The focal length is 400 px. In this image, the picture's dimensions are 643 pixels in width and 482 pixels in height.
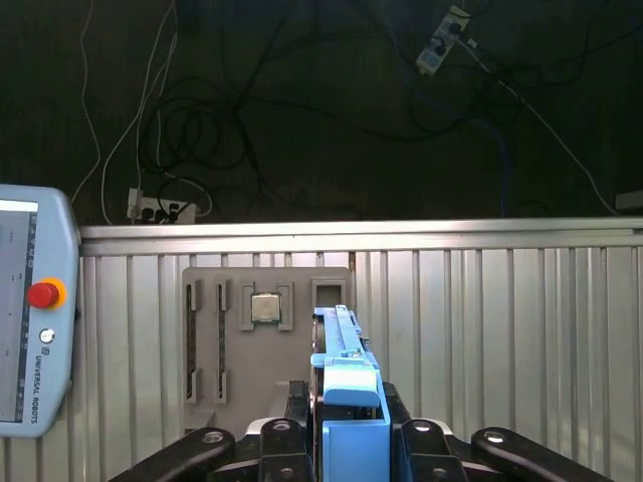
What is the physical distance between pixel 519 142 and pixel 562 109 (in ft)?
0.588

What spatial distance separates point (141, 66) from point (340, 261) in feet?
3.966

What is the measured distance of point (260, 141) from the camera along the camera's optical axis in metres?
1.316

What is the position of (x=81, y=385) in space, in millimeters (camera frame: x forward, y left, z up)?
(493, 300, -174)

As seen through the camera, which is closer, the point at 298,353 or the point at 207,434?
the point at 207,434

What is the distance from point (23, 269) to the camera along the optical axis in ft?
1.508

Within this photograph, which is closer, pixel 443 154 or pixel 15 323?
pixel 15 323

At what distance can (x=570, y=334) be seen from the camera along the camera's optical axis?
496 mm

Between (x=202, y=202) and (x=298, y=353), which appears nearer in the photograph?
(x=298, y=353)

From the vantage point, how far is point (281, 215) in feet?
4.327

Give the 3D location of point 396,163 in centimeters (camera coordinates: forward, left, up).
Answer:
(132.1, -24.8, 27.7)

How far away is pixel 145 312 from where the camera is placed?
49.3 centimetres

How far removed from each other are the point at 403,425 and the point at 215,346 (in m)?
0.400

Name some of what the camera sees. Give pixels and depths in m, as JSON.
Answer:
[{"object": "grey tray", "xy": [217, 393], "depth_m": 0.465}, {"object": "ribbed metal table", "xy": [502, 331], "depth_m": 0.495}, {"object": "small square chip", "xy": [264, 308], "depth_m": 0.473}, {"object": "control tablet", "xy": [31, 321], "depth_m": 0.457}, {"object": "disk", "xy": [340, 346], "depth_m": 0.169}]

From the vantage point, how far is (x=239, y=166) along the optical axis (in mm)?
1317

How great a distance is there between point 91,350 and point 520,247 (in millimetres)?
552

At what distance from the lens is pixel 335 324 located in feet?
0.670

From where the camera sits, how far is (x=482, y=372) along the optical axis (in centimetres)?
49.5
